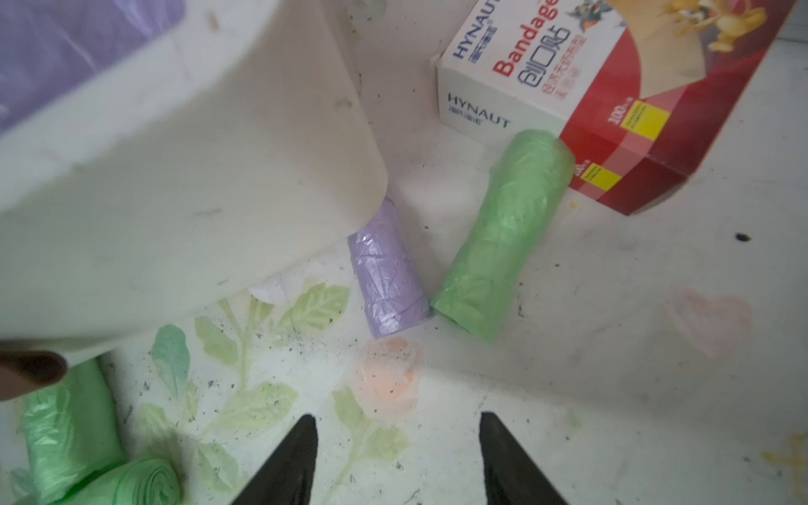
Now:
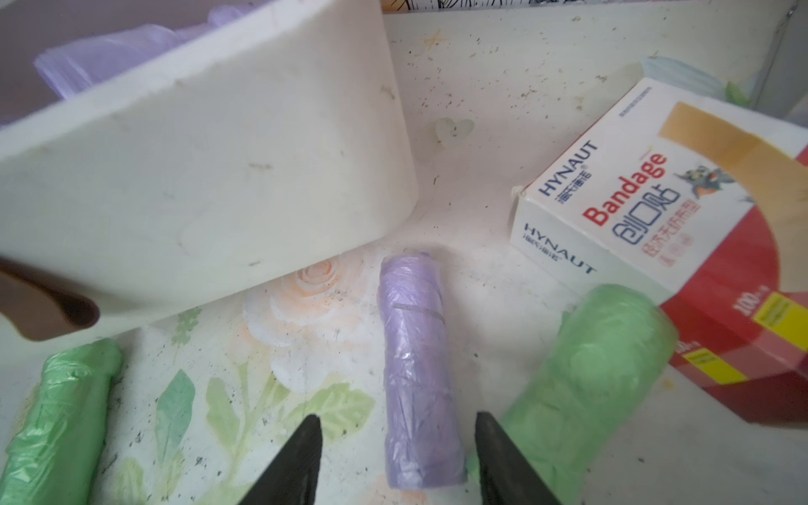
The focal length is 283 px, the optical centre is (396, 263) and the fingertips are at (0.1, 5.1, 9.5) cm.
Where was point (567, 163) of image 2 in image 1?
[475, 21]
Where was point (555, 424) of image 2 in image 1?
[489, 253]
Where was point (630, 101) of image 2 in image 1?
out of view
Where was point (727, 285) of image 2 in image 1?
[604, 104]
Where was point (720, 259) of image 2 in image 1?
[600, 83]
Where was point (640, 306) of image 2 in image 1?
[545, 141]
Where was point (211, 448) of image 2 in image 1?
[217, 371]
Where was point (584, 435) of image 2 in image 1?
[511, 252]
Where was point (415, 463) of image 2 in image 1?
[390, 313]
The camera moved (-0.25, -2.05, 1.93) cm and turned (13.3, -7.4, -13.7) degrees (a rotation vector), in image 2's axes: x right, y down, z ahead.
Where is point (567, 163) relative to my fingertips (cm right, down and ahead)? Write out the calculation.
In image 1: (475, 21)
Lens distortion: small, but non-square pixels can throw off triangulation
Depth ≈ 14.7 cm
Right of the camera ≈ 8.9 cm
Down from the camera ≈ -4.9 cm
Offset = (right, down, depth) - fingertips = (8.9, -4.9, 14.7) - (0.1, 5.1, 9.5) = (8.8, -10.0, 5.2) cm
Between the fingers? no
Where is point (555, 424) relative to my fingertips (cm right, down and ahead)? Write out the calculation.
In image 1: (489, 253)
Lens distortion: small, but non-square pixels can throw off triangulation
Depth ≈ 11.3 cm
Right of the camera ≈ 6.4 cm
Down from the camera ≈ 6.0 cm
Offset = (right, down, depth) - fingertips = (6.4, 6.0, 11.3) - (0.1, 5.1, 9.5) = (6.3, 0.9, 1.8) cm
Between the fingers? no
